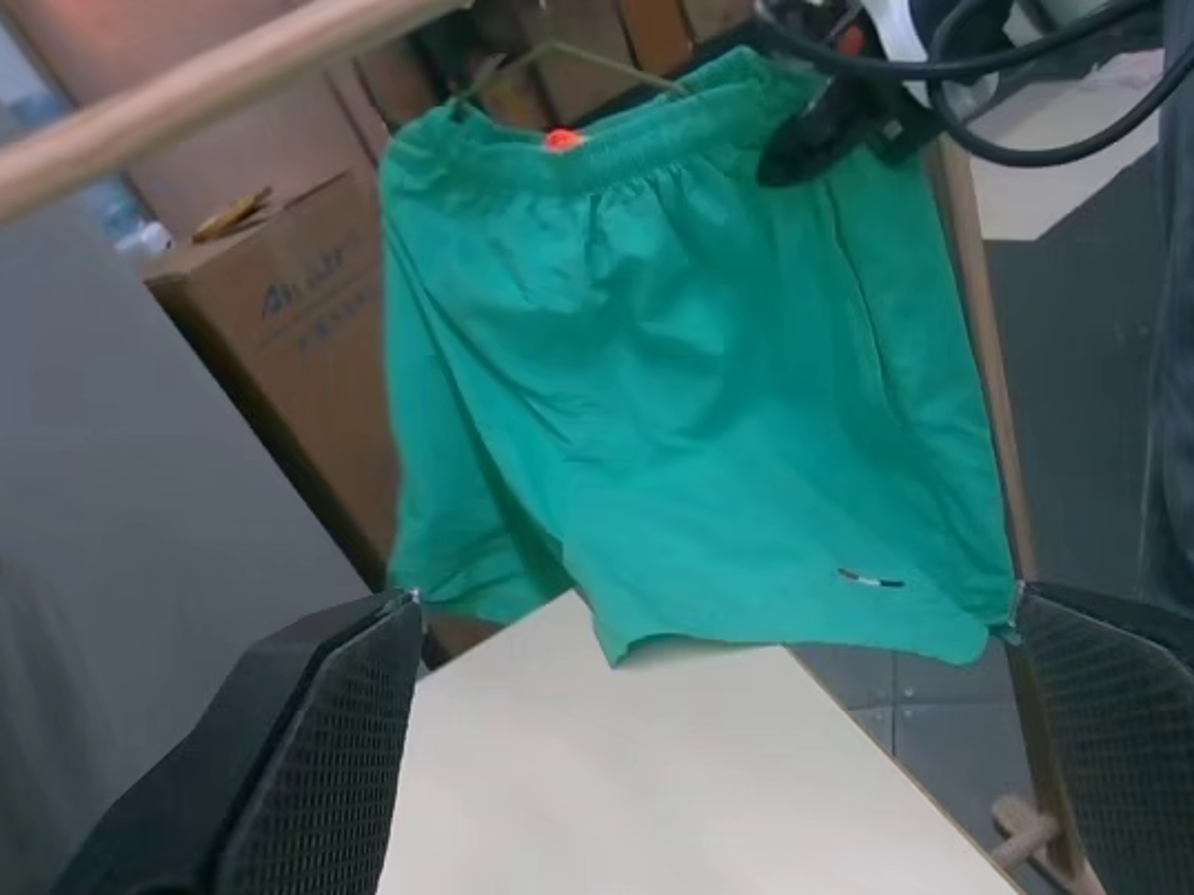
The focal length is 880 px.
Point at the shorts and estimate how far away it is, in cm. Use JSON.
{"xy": [675, 378], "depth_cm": 51.8}
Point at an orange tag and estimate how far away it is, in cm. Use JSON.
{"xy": [558, 138], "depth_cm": 47.5}
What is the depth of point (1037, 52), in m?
0.297
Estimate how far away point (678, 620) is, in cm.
45.2
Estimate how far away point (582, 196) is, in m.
0.481
